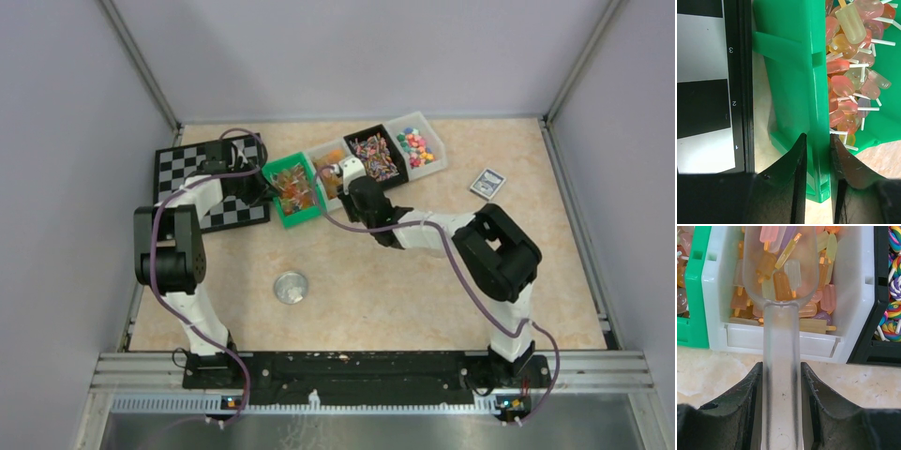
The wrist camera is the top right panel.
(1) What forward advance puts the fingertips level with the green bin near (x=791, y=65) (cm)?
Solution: 1.7 centimeters
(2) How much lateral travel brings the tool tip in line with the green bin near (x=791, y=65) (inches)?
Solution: left by 0.7 inches
